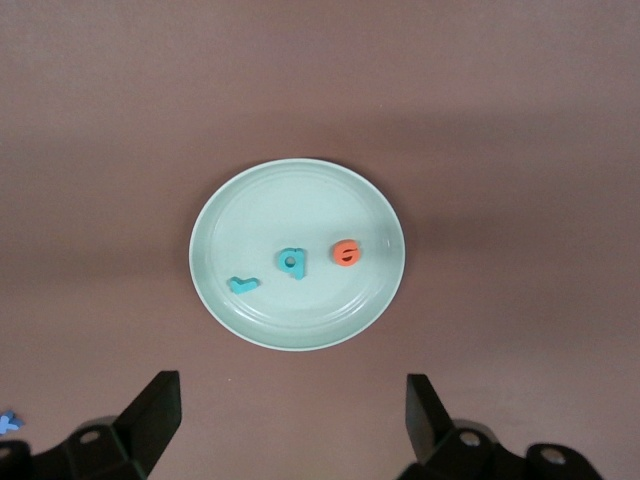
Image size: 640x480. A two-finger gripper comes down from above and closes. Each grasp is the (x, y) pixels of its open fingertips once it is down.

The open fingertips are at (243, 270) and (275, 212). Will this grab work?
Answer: No

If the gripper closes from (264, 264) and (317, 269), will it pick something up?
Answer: Yes

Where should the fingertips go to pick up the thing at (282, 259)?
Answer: [[267, 260], [314, 261]]

